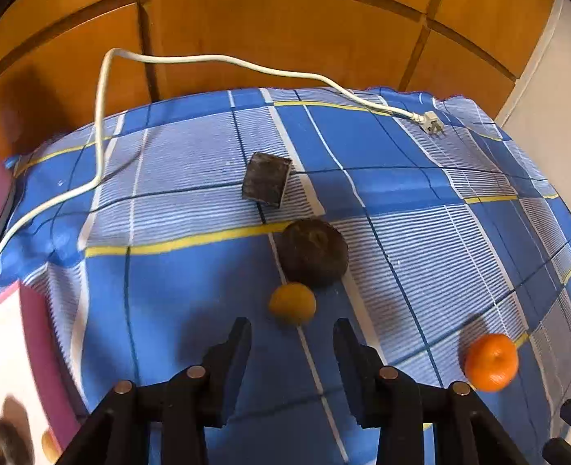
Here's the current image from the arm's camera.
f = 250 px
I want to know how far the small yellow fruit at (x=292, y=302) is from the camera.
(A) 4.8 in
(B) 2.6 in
(A) 4.8 in

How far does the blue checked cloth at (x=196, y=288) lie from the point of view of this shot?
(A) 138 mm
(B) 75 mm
(A) 138 mm

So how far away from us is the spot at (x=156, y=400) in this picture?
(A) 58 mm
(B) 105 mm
(A) 58 mm

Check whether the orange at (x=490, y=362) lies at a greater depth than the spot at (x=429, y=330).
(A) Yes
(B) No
(B) No

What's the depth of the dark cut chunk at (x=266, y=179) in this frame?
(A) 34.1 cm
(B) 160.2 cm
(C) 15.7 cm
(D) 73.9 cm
(C) 15.7 cm

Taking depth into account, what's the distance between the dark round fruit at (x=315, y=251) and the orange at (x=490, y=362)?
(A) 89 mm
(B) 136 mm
(B) 136 mm

